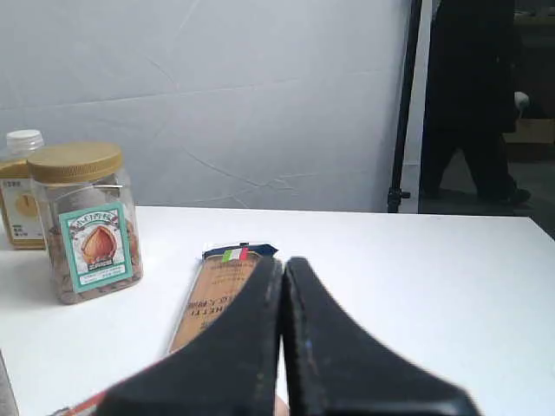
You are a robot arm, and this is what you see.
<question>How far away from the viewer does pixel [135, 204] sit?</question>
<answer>about 1031 mm</answer>
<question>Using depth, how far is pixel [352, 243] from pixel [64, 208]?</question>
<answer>about 374 mm</answer>
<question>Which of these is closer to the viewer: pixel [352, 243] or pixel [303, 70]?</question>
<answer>pixel [352, 243]</answer>
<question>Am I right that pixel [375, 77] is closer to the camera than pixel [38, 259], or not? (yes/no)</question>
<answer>no</answer>
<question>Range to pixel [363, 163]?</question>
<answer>about 950 mm</answer>
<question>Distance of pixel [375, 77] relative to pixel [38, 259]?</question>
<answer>about 690 mm</answer>
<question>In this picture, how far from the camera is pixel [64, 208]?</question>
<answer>about 447 mm</answer>
